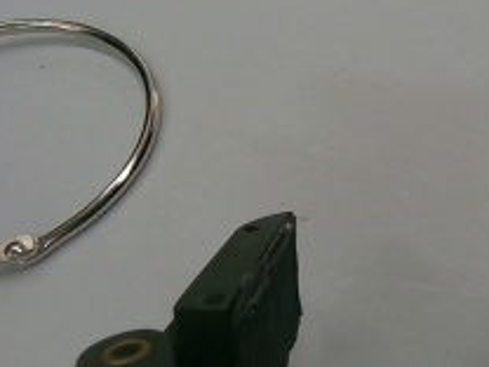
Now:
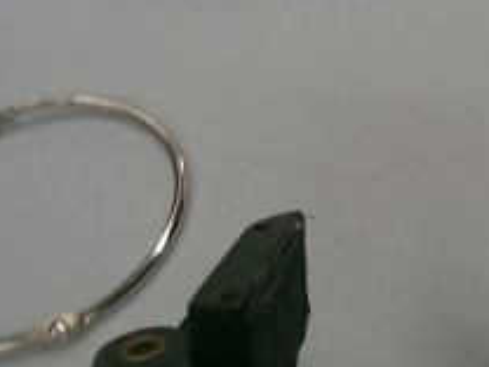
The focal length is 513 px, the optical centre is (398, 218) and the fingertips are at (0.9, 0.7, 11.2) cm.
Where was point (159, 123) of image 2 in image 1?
[132, 48]
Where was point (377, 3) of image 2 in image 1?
out of view
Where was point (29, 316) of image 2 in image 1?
out of view
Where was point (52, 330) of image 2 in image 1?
[9, 252]
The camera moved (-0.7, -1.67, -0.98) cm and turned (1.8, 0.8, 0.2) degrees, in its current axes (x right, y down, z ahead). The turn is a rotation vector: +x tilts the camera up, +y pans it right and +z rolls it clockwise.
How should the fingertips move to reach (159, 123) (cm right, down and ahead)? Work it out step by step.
Same point in image 1: (132, 48)
Lens distortion: small
Without the rotation = (132, 48) rotated by (-1.8, -0.8, -0.2) degrees = (125, 65)
Disparity in y = 65 − 123 = -58 px
Pixels from centre = 65 − 218 = -153 px
Depth = (focal length × move down − pixels from centre × move ahead) ÷ disparity = (513 × (-1.67) − (-153) × (-0.98)) ÷ (-58) = (-856.71 − 149.94) ÷ (-58) = -1006.65 ÷ (-58) = 17.4 cm
Right of the camera = (x − centre x) × depth ÷ focal length = (159 − 398) × 17.4 ÷ 513 = -8.1 cm
Down from the camera = (y − centre y) × depth ÷ focal length = (123 − 218) × 17.4 ÷ 513 = -3.2 cm
Offset = (right, down, depth) − fingertips = (-8.1, -3.2, 17.4) − (0.9, 0.7, 11.2) = (-9.0, -3.9, 6.2) cm
If I closed now, would that point be between the fingertips? no
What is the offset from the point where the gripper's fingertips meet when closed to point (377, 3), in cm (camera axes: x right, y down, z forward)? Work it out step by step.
Same point in image 1: out of view, so can't triangulate
Estimated depth ≈ 20.3 cm
Right of the camera = (x − centre x) × depth ÷ focal length = (377 − 398) × 20.3 ÷ 513 = -0.8 cm
Down from the camera = (y − centre y) × depth ÷ focal length = (3 − 218) × 20.3 ÷ 513 = -8.5 cm
Offset = (right, down, depth) − fingertips = (-0.8, -8.5, 20.3) − (0.9, 0.7, 11.2) = (-1.7, -9.2, 9.1) cm
If I closed now, would that point be between the fingertips? no
